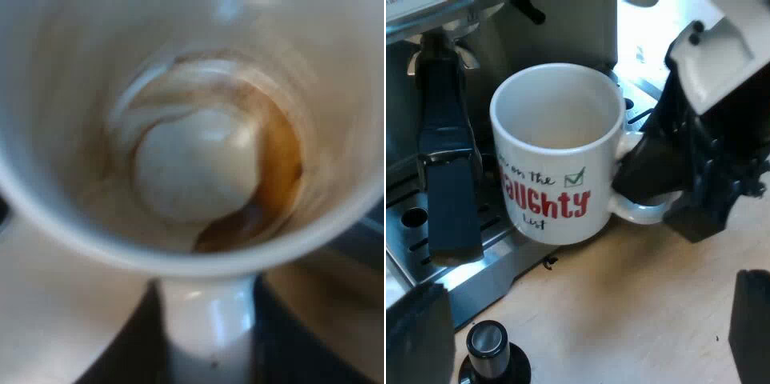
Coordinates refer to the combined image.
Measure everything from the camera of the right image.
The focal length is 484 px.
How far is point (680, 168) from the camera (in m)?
0.249
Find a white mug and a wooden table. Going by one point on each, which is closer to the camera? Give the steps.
White mug: at (554, 152), depth ≈ 26.4 cm
Wooden table: at (634, 296), depth ≈ 39.4 cm
Comparison: 26.4 < 39.4
Closer: white mug
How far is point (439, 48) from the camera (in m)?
0.256
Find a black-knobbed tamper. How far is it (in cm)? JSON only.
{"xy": [492, 352], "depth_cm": 28.8}
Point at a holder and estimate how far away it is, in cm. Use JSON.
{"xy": [446, 176], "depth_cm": 20.7}
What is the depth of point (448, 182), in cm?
20.6
